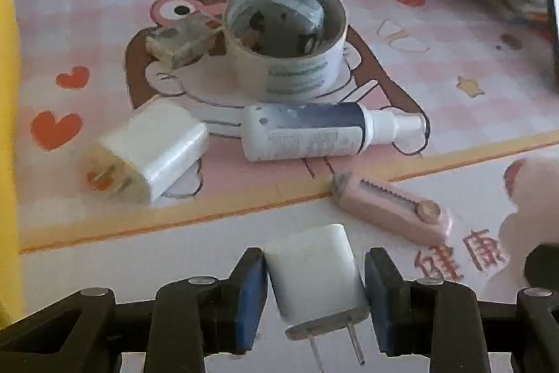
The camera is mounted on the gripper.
Q: Camera distance of the tape roll (centimeters)?
A: Roughly 31.2 cm
Q: is there a pink cartoon desk mat here
Return a boolean.
A: True
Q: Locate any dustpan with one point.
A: I can't see the dustpan here.
Q: Point to a white charger.
A: (154,161)
Q: I want to know how far the small white plug adapter near (316,280) is from the camera. Give it in centimeters.
A: Roughly 13.4 cm
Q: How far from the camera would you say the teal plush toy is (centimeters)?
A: I can't tell, because I don't see any teal plush toy.
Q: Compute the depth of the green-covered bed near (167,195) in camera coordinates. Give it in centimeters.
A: I'd need a view that shows the green-covered bed, and this one doesn't.
